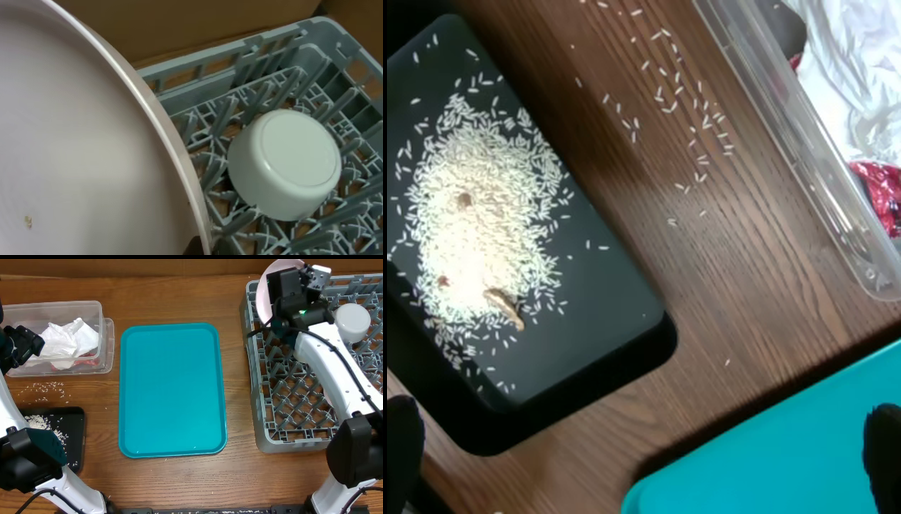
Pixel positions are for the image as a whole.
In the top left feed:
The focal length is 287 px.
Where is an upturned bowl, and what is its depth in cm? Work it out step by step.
Pixel: (288, 162)
Opposite edges: (243, 129), (325, 199)
Size in the image = √((325 - 243)² + (199 - 129)²) = 108 px
Actual size ≈ 10.2 cm
Depth = focal length × actual size / size in the image = 287 × 10.2 / 108 = 27.1 cm
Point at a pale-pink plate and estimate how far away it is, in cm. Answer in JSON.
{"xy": [34, 167], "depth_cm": 12.0}
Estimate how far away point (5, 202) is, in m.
0.129
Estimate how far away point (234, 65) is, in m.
0.345
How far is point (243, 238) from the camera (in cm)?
30.8
